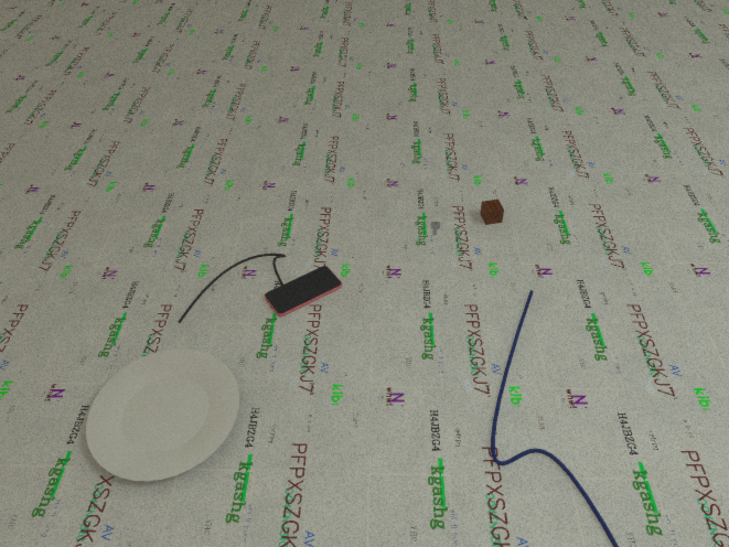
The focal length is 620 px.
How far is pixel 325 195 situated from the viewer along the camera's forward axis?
1430 millimetres

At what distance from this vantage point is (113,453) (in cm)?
96.5

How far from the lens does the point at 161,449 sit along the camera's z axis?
977 mm

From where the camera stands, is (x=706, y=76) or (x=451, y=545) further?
(x=706, y=76)

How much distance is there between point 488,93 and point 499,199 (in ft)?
1.555

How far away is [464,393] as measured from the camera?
104.1 centimetres

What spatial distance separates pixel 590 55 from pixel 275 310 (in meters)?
1.305

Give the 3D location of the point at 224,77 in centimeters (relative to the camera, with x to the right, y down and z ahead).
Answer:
(-42.7, -59.8, 186.0)

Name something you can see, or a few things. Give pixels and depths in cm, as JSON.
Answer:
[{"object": "phone", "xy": [302, 290], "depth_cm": 120.7}, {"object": "cube", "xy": [492, 212], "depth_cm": 131.4}, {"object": "plate", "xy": [162, 415], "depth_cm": 102.1}]

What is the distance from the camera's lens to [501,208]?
51.82 inches

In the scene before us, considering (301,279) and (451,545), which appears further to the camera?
(301,279)

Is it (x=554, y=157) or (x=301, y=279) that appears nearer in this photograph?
(x=301, y=279)

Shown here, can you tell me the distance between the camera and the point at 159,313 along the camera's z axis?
1187 millimetres

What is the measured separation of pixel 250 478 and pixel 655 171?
3.686 ft

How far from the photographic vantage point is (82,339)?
3.765ft

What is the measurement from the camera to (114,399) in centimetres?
103.7

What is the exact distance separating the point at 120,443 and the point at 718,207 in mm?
1271

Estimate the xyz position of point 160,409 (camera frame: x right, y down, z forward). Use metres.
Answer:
(-0.342, 0.228, 1.029)
